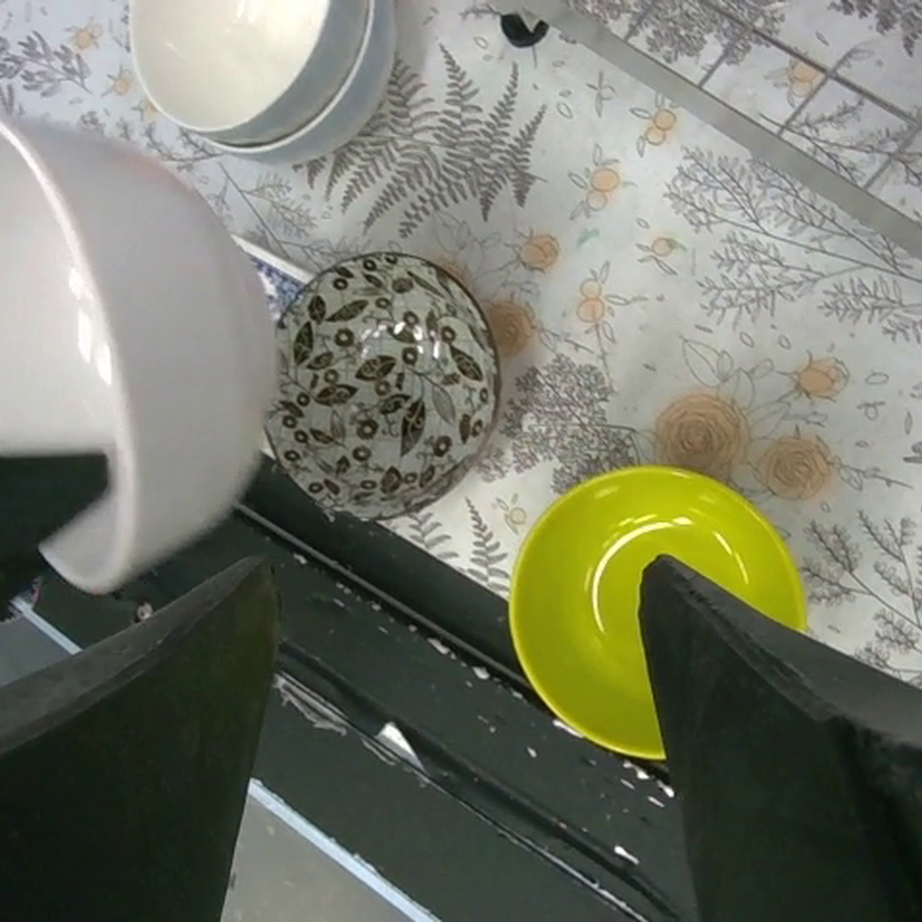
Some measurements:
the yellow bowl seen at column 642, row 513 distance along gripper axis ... 132 millimetres
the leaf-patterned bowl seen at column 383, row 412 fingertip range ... 269 millimetres
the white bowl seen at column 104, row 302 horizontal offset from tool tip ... Left by 66 millimetres
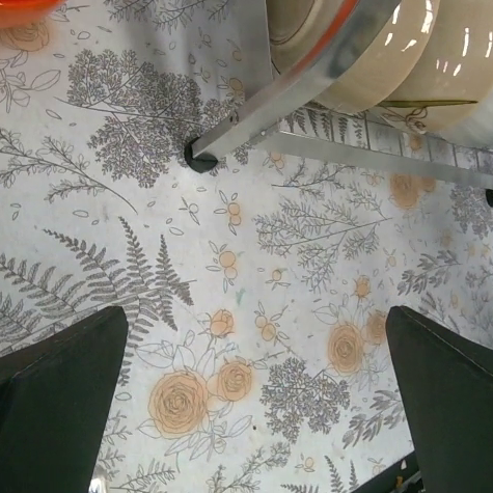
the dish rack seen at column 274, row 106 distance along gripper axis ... 126 millimetres
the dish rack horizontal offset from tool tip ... Right by 7 millimetres
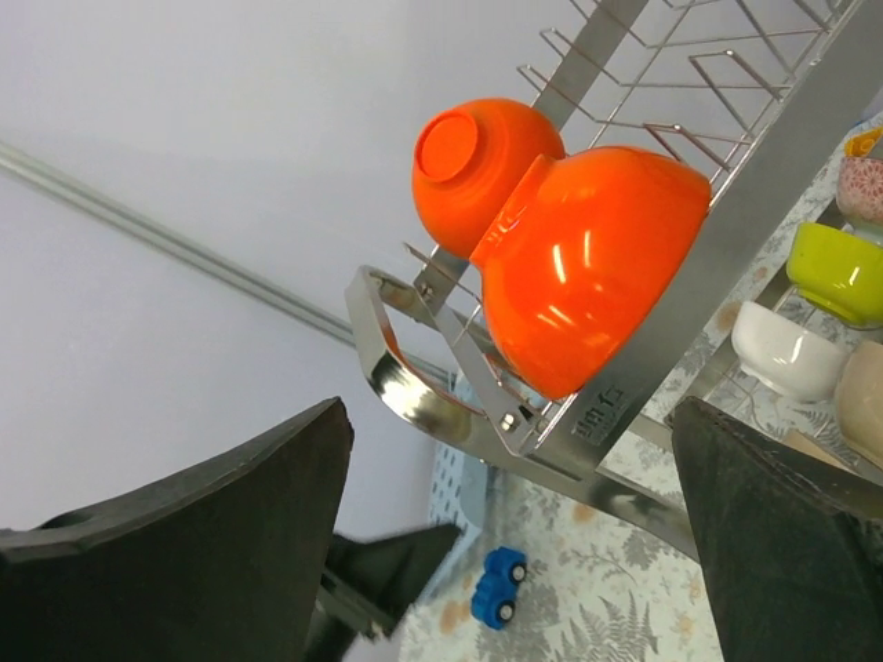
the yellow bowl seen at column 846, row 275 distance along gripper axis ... 237 millimetres
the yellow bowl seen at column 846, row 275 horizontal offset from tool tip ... Right by 248 millimetres
